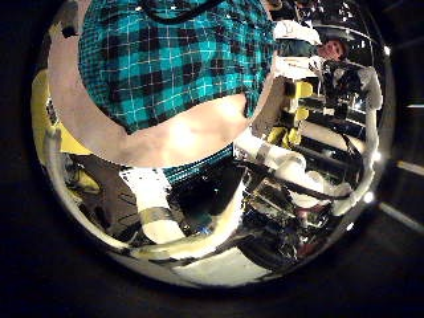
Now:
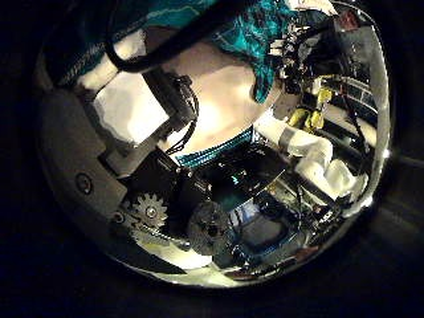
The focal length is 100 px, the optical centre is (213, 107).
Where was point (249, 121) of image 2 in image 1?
[231, 138]
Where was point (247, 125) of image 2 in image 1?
[229, 141]
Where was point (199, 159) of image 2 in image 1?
[184, 172]
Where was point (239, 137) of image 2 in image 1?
[220, 152]
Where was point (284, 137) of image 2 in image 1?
[261, 152]
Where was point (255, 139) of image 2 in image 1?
[235, 154]
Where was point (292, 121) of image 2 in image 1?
[269, 138]
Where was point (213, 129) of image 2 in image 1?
[201, 144]
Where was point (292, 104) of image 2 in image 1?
[269, 122]
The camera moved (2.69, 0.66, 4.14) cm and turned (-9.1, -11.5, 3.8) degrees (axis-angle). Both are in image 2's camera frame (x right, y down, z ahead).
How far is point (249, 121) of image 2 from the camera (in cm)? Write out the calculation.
In image 1: (231, 138)
Lens distortion: small
Corrected for the turn = (231, 138) rotated by (9.1, 11.5, -3.8) degrees = (253, 121)
Disparity in x = 253 - 249 = 4 px, too small to triangulate
Depth by eye ~ 30.2 cm
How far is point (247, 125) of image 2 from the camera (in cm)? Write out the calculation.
In image 1: (229, 141)
Lens distortion: small
Corrected for the turn = (229, 141) rotated by (9.1, 11.5, -3.8) degrees = (251, 124)
Disparity in x = 251 - 247 = 4 px, too small to triangulate
Depth by eye ~ 30.1 cm
